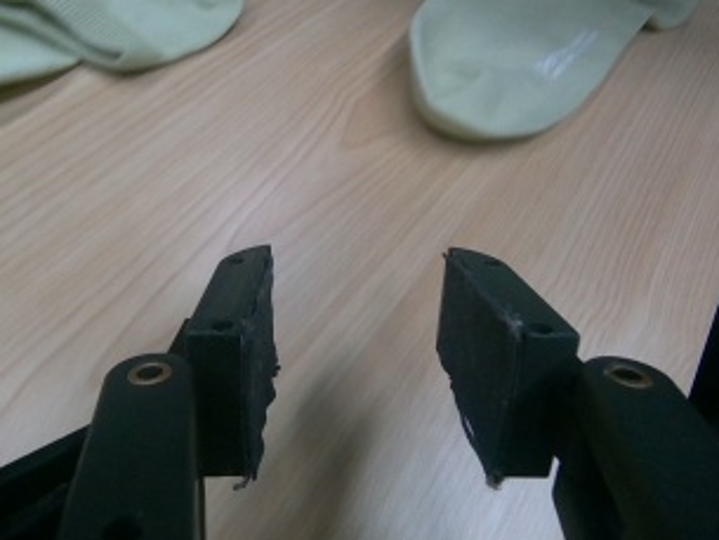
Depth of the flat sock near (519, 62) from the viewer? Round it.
Around 22 centimeters.

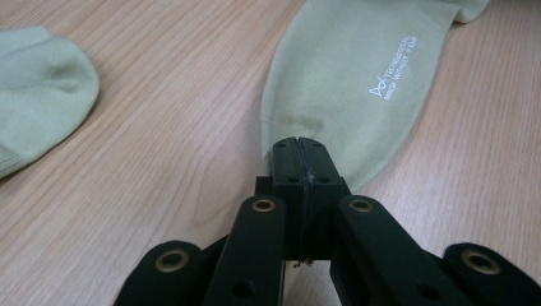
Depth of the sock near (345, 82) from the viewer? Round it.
Around 12 centimeters.

